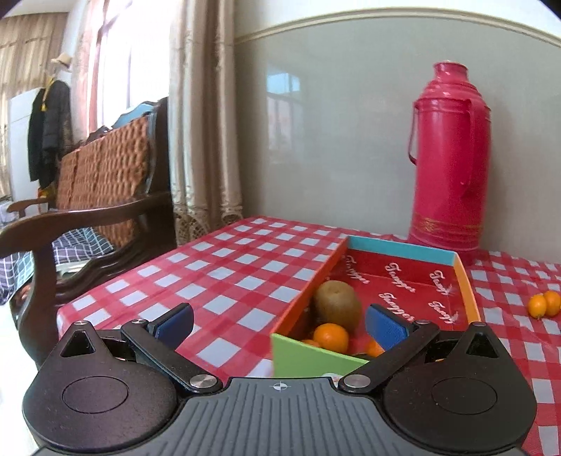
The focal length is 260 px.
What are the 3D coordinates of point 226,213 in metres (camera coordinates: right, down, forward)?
(-0.150, -0.082, 0.712)

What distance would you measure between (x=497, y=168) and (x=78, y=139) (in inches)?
87.82

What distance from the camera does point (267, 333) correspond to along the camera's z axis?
0.871 ft

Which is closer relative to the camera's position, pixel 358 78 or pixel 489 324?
pixel 489 324

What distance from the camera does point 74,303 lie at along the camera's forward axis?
0.948ft

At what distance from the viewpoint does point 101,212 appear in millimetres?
557

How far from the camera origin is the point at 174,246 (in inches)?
31.29

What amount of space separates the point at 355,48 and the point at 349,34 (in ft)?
0.153

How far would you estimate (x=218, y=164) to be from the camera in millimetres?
682

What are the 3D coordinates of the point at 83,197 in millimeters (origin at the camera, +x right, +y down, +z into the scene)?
(-1021, -236, 1063)

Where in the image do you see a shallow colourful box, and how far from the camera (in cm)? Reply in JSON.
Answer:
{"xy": [400, 251], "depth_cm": 34.8}

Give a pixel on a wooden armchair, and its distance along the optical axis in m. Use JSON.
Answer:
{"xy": [88, 218], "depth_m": 0.525}

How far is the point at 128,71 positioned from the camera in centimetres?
105.5

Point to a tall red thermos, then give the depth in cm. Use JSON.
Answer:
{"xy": [447, 158], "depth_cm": 33.9}

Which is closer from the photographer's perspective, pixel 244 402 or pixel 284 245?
pixel 244 402

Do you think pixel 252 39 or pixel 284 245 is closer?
pixel 284 245

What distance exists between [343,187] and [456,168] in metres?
0.301

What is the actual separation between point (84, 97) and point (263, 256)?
1906 mm

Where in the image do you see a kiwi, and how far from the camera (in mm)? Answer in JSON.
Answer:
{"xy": [337, 305], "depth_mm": 235}

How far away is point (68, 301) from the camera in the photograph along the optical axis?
503 mm

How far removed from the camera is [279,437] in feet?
0.140
